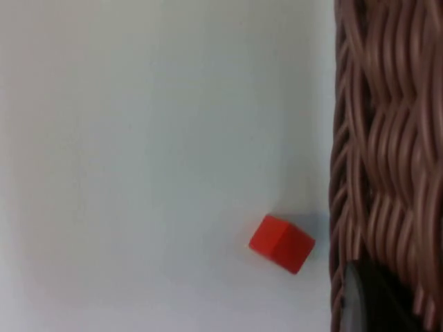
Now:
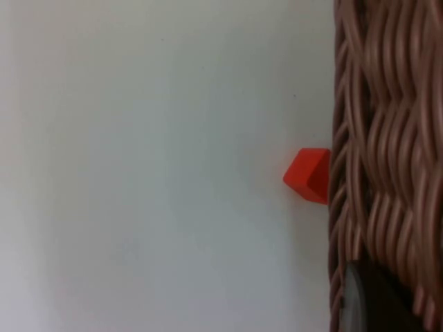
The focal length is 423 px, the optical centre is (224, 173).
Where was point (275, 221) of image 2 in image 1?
[241, 286]
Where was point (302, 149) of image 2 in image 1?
[268, 215]
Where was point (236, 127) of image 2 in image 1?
[203, 198]
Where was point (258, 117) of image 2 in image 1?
[225, 186]
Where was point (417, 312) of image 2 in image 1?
on the gripper
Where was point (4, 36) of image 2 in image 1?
out of view
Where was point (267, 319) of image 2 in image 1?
out of view
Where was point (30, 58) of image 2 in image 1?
out of view
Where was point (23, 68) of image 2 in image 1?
out of view
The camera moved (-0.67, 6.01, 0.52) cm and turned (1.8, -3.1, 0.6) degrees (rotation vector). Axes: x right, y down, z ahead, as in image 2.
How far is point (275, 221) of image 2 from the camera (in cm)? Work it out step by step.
Same point in image 1: (241, 286)
Lens distortion: small
With the camera's turn undone = (241, 286) rotated by (-1.8, 3.1, -0.6) degrees = (266, 301)
Parallax in y = 301 - 221 = 80 px
Pixels from centre = 301 - 173 = 128 px
Depth = (focal length * move down - pixels from centre * move ahead) / parallax = (423 * 6.01 - 128 * 0.52) / 80 = (2542.23 - 66.56) / 80 = 2475.67 / 80 = 30.9 cm
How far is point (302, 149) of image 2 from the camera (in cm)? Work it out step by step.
Same point in image 1: (268, 215)
Lens distortion: small
With the camera's turn undone = (268, 215) rotated by (-1.8, 3.1, -0.6) degrees = (292, 228)
Parallax in y = 228 - 149 = 79 px
Pixels from centre = 228 - 173 = 55 px
Depth = (focal length * move down - pixels from centre * move ahead) / parallax = (423 * 6.01 - 55 * 0.52) / 79 = (2542.23 - 28.6) / 79 = 2513.63 / 79 = 31.8 cm
